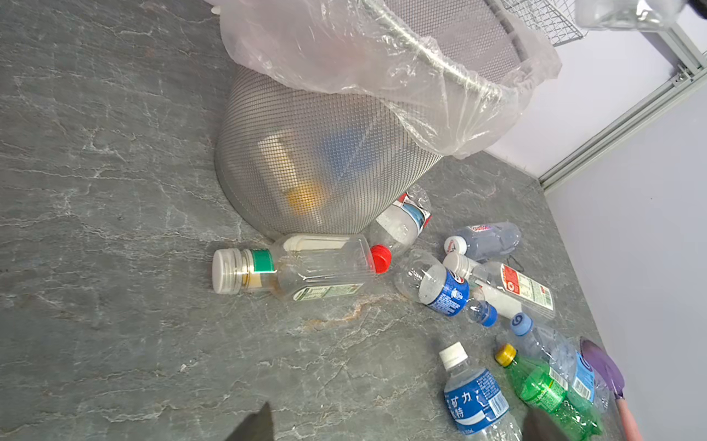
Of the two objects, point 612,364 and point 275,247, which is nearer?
point 275,247

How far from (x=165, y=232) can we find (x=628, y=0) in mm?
421

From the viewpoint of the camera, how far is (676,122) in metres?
0.764

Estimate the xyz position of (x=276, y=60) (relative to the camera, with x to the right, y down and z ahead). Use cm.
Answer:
(-5.4, -10.7, 27.3)

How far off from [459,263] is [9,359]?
473mm

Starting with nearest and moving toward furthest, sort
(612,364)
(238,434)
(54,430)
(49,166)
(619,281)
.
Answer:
(238,434), (54,430), (49,166), (612,364), (619,281)

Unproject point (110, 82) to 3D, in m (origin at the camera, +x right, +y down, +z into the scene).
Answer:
(-0.269, -0.144, 0.443)

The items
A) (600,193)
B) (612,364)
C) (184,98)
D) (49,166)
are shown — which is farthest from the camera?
(600,193)

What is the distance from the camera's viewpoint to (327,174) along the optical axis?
0.360 m

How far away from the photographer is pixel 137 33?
0.499 metres

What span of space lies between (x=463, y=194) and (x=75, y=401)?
62.8cm

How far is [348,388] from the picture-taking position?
40.1 centimetres

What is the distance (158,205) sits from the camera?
0.399m

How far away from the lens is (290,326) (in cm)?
40.4

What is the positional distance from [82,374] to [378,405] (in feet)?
0.884

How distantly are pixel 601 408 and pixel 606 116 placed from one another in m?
0.639

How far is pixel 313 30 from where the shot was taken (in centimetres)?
24.8

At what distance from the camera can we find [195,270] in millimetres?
385

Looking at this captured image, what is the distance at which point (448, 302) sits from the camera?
18.86 inches

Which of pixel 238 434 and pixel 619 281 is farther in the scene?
pixel 619 281

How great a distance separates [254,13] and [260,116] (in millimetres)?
107

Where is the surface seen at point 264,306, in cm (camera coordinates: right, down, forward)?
(-9.2, 8.5, 40.2)

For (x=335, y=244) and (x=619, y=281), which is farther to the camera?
(x=619, y=281)
